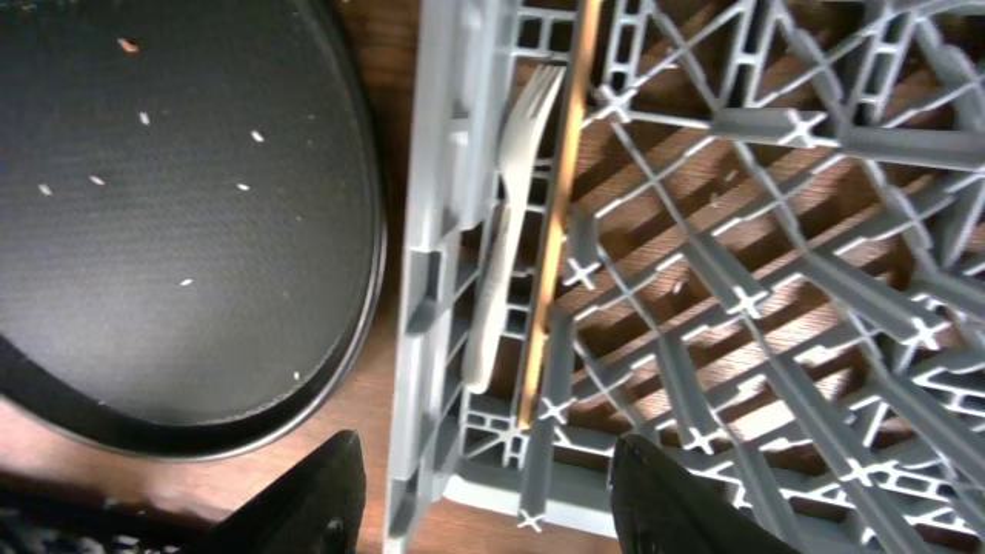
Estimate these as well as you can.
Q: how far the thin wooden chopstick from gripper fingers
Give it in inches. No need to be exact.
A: 6
